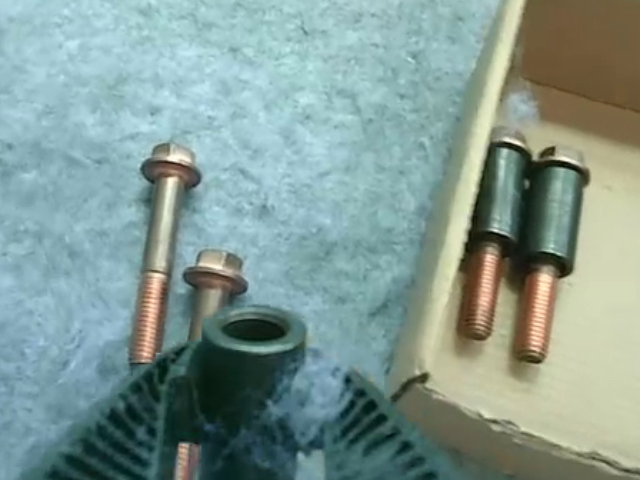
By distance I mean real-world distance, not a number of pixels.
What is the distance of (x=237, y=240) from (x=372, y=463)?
0.430 feet

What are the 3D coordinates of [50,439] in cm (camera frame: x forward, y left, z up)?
(18.2, 7.7, -5.7)

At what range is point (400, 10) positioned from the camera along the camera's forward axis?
0.28 metres

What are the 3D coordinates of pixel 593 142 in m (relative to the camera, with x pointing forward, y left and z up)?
(0.249, -0.103, 0.037)

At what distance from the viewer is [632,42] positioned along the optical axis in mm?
233

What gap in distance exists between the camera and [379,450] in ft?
0.32

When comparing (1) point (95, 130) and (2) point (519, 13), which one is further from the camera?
(1) point (95, 130)

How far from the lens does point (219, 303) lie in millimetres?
196

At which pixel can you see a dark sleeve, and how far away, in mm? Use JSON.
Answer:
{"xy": [249, 412], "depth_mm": 107}

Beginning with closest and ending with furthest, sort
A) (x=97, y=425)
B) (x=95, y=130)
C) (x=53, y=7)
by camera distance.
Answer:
(x=97, y=425) < (x=95, y=130) < (x=53, y=7)

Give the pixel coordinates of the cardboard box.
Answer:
(456, 267)

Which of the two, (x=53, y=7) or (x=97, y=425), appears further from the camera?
(x=53, y=7)

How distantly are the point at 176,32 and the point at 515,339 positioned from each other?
0.570 ft

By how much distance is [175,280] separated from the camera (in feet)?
0.68

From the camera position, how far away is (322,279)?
0.701 ft

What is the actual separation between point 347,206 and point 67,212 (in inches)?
3.80

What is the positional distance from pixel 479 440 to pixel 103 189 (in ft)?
0.48

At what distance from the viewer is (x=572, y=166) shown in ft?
0.72

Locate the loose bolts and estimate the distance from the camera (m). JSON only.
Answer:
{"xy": [157, 255], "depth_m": 0.202}

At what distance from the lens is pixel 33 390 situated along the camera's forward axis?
18.7cm
